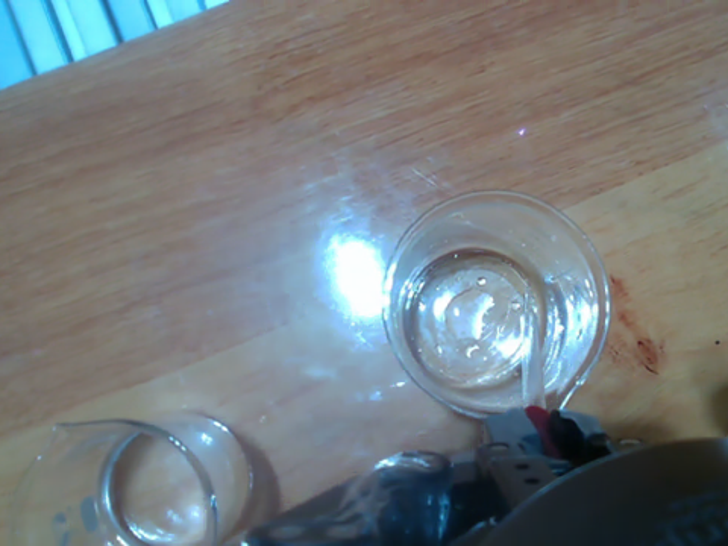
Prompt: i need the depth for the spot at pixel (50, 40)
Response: approximately 14.5 inches

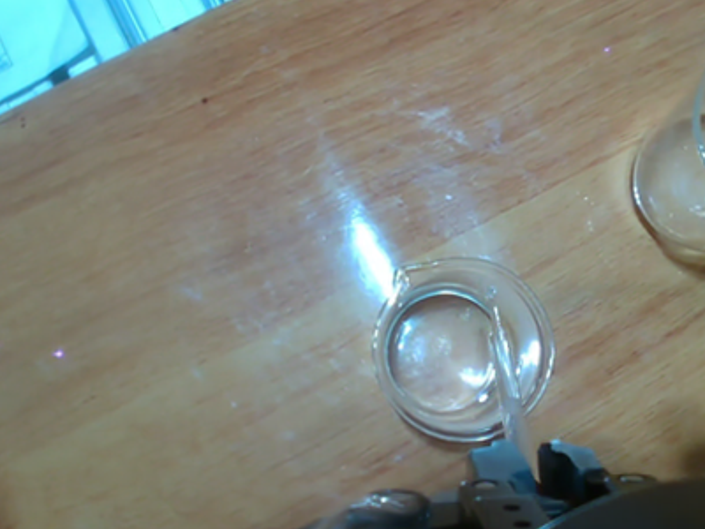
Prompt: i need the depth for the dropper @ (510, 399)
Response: approximately 15.4 inches

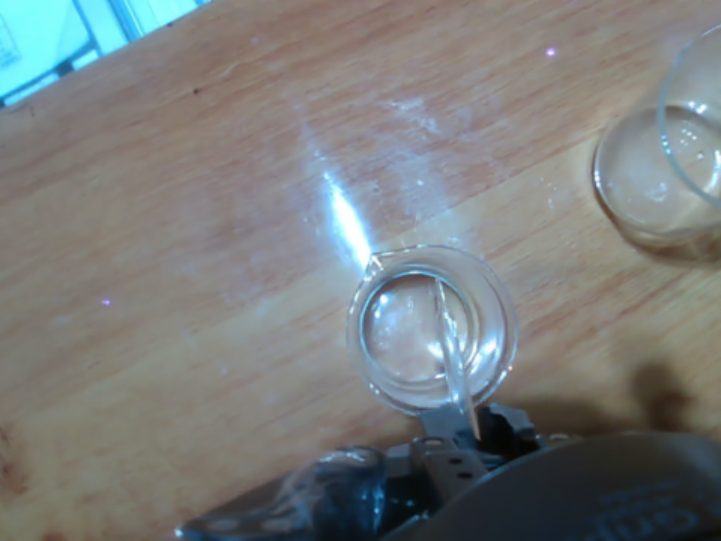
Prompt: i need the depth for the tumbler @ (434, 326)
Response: approximately 14.4 inches

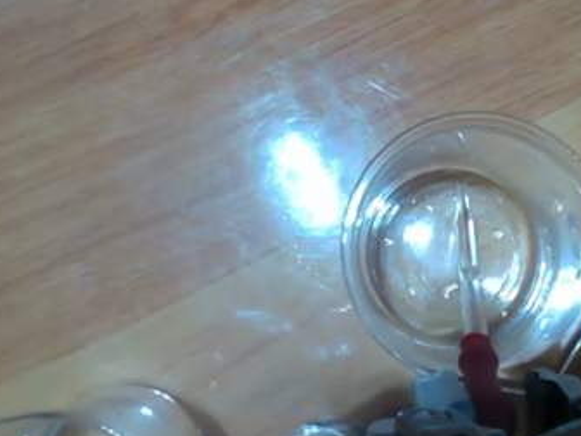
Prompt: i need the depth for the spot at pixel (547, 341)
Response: approximately 12.3 inches

